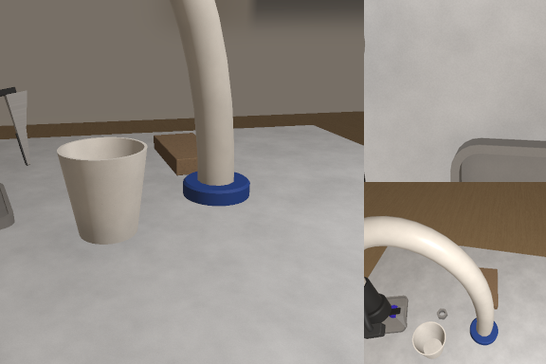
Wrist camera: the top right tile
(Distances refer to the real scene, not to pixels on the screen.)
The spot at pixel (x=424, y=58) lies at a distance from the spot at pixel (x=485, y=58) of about 3.7 cm.
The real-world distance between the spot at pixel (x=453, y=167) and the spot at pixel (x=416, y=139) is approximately 3.1 cm.
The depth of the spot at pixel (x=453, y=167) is 15.5 cm.
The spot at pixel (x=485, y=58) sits 15.2 cm from the camera.
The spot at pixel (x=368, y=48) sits 16.5 cm from the camera.
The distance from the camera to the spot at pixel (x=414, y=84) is 16.4 cm.
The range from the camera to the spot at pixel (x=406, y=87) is 16.5 cm.
